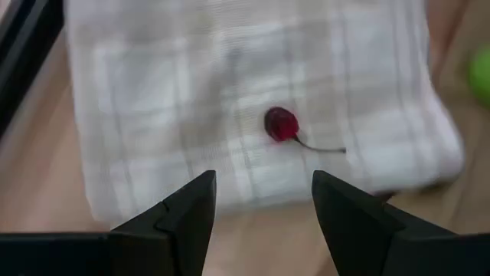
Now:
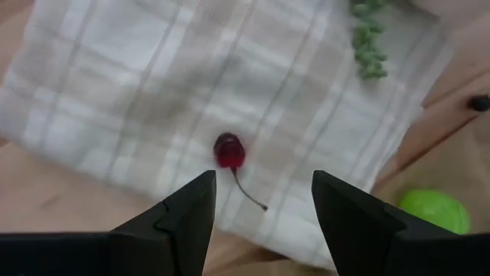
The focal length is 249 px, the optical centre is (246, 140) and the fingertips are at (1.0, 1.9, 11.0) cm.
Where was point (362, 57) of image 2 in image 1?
out of view
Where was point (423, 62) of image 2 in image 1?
out of view
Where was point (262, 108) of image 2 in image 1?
[283, 74]
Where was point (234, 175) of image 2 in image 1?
[298, 141]
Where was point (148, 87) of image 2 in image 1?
[184, 114]
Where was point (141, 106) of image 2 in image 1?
[188, 132]
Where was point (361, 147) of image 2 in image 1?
[393, 51]
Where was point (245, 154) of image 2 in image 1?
[296, 118]
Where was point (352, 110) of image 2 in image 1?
[360, 23]
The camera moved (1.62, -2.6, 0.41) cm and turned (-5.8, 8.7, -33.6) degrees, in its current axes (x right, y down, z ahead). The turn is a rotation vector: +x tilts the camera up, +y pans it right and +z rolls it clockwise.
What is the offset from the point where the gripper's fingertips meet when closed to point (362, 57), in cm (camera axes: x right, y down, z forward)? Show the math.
In image 1: out of view, so can't triangulate
Depth by eye: about 16.5 cm
Right of the camera = (x - centre x) * depth / focal length = (362 - 246) * 16.5 / 249 = 7.7 cm
Down from the camera = (y - centre y) * depth / focal length = (57 - 140) * 16.5 / 249 = -5.5 cm
Offset = (right, down, depth) - fingertips = (7.7, -5.5, 16.5) - (1.0, 1.9, 11.0) = (6.7, -7.4, 5.5) cm
Between the fingers? no
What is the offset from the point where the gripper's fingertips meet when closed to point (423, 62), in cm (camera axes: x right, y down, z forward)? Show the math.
In image 1: out of view, so can't triangulate
Depth by eye: about 17.7 cm
Right of the camera = (x - centre x) * depth / focal length = (423 - 246) * 17.7 / 249 = 12.6 cm
Down from the camera = (y - centre y) * depth / focal length = (62 - 140) * 17.7 / 249 = -5.5 cm
Offset = (right, down, depth) - fingertips = (12.6, -5.5, 17.7) - (1.0, 1.9, 11.0) = (11.6, -7.4, 6.7) cm
Between the fingers? no
